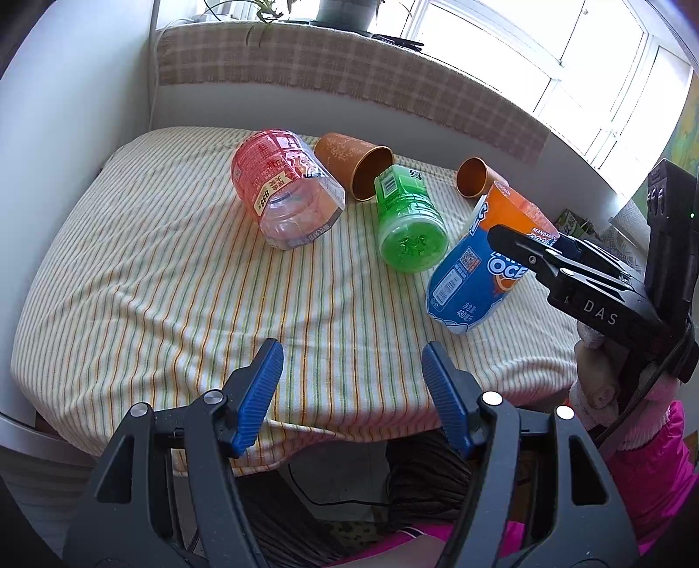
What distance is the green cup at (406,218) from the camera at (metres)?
Roughly 0.222 m from the viewpoint.
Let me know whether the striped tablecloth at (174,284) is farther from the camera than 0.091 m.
yes
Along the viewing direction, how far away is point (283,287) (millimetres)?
Somewhere near 216 mm.
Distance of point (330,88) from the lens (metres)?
0.420 m, roughly.
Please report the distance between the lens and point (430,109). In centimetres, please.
Point (430,109) sits about 46.3 cm away.
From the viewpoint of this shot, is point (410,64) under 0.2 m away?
no
